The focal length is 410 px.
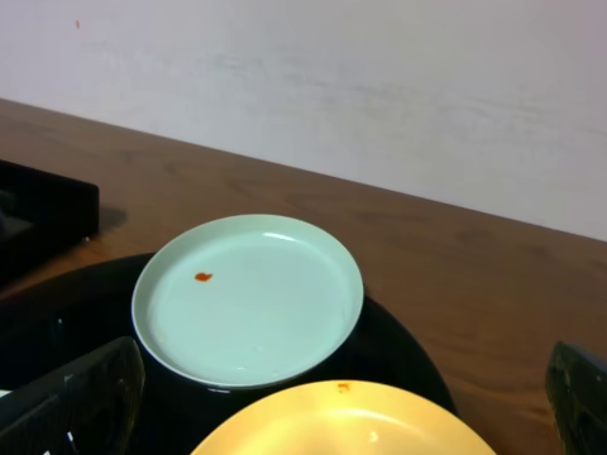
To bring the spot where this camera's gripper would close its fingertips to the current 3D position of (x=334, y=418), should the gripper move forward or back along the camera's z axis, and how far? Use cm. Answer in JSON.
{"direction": "forward", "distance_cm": 16.6}

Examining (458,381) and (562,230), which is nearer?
(458,381)

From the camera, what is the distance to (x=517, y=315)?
38.1 centimetres

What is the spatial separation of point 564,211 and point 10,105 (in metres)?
0.955

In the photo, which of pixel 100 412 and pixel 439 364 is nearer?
pixel 100 412

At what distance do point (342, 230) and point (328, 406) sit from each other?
10.18 inches

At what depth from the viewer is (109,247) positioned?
0.440 m

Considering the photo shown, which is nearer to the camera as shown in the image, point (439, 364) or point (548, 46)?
point (439, 364)

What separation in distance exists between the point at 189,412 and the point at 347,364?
116mm

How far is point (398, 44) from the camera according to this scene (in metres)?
0.500

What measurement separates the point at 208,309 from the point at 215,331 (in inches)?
1.01

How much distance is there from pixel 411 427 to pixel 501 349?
142 mm

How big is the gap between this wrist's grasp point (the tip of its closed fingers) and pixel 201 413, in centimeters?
21.4

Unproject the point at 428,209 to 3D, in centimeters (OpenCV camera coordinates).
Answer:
(17.6, -2.6, 56.5)

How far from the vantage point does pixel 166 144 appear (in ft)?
2.268

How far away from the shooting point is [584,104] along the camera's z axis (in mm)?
461

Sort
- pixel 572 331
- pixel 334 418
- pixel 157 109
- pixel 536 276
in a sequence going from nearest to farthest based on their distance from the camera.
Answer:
pixel 334 418
pixel 572 331
pixel 536 276
pixel 157 109

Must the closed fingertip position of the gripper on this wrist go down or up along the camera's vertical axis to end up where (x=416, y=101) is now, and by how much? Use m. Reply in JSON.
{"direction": "up", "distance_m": 0.199}

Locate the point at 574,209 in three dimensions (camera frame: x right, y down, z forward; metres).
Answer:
(0.364, -0.025, 0.518)

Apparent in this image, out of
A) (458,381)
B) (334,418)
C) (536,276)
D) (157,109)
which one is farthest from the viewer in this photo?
(157,109)

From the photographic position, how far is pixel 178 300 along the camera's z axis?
35.0 centimetres

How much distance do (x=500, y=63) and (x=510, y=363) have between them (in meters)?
0.345

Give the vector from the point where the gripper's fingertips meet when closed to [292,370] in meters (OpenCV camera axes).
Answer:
(-0.015, 0.069, 0.202)

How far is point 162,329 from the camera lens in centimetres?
32.5

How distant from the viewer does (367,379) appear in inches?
11.91

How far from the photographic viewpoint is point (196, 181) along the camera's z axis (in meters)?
0.586

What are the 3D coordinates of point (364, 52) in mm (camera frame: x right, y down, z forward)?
(80, -225, 520)
